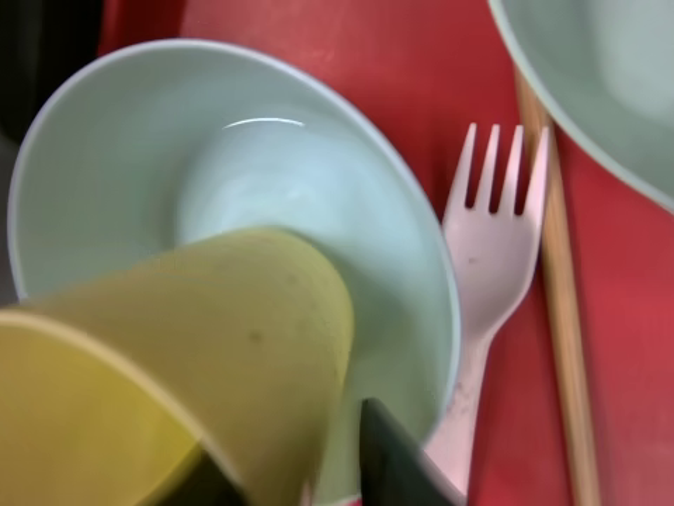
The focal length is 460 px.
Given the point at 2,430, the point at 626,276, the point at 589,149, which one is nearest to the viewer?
the point at 589,149

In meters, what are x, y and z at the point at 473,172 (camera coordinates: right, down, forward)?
(0.036, -0.021, 0.122)

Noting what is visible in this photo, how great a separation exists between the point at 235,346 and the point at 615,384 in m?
0.109

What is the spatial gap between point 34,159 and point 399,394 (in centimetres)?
10.8

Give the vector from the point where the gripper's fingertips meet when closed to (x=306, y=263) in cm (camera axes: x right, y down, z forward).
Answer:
(-0.2, -3.2, 2.6)

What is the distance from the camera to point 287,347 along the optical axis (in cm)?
8.9

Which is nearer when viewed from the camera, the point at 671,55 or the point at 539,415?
the point at 671,55

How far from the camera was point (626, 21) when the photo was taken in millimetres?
101

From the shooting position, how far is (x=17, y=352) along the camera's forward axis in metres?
0.086

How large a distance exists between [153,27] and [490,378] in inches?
5.69

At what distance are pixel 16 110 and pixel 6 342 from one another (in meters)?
0.090

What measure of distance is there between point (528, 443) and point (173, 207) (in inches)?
5.24

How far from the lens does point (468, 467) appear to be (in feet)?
0.478

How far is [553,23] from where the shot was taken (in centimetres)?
9.7

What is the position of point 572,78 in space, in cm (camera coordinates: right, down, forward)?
(4.9, -3.7, 9.8)

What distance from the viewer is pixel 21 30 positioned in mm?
125

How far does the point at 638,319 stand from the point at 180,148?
13.3 cm

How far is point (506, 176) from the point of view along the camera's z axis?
0.389 feet

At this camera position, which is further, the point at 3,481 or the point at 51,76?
the point at 51,76

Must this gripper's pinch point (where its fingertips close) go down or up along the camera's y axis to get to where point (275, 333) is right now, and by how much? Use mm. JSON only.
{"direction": "up", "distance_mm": 19}

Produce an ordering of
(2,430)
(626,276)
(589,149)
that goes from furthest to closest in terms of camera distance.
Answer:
(626,276), (2,430), (589,149)

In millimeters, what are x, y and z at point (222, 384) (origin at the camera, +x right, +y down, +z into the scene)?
(-18, 20, 70)

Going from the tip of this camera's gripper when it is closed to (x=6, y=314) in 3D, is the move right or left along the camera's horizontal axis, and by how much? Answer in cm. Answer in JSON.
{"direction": "left", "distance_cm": 4.7}

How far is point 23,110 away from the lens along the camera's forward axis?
13.7 centimetres

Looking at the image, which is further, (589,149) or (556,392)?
(556,392)

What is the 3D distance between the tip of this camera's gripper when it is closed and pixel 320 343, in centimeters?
1.6

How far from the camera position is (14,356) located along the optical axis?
0.087 metres
